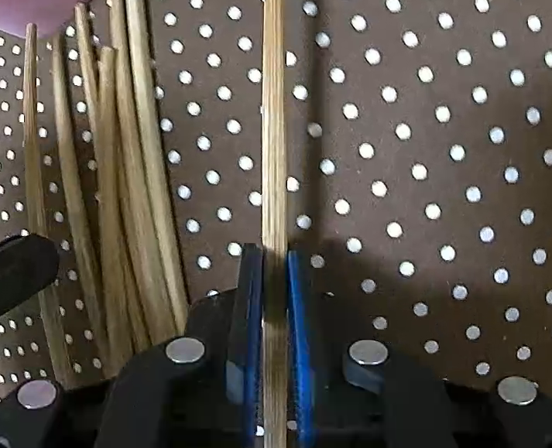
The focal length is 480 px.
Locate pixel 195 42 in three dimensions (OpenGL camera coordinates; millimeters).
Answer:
(-27, 60, -149)

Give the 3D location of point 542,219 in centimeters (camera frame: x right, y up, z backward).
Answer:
(7.0, -0.1, -11.3)

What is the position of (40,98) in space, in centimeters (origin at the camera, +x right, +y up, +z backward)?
(-9.9, 4.9, -17.8)

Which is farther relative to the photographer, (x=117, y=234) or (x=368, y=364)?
(x=117, y=234)

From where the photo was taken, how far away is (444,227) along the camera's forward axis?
0.402 feet

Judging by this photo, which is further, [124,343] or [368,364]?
[124,343]

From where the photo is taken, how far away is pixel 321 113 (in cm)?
13.4

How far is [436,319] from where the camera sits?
124mm

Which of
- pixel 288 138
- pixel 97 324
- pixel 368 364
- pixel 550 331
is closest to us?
pixel 368 364

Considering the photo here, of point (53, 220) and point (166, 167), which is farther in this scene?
point (53, 220)

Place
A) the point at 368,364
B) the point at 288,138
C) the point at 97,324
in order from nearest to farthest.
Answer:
the point at 368,364
the point at 288,138
the point at 97,324

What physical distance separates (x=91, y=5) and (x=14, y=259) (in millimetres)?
104

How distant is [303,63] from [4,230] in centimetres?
14.9

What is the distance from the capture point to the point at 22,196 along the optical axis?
0.596ft

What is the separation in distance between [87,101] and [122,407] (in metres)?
0.14

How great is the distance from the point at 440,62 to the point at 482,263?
56 millimetres

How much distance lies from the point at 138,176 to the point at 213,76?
41 mm

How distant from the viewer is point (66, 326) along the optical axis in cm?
17.5

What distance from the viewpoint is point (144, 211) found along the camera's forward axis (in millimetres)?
152

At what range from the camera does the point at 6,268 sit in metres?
0.14

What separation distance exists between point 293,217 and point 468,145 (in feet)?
0.17

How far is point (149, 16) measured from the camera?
15.6cm

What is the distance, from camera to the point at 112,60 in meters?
0.16
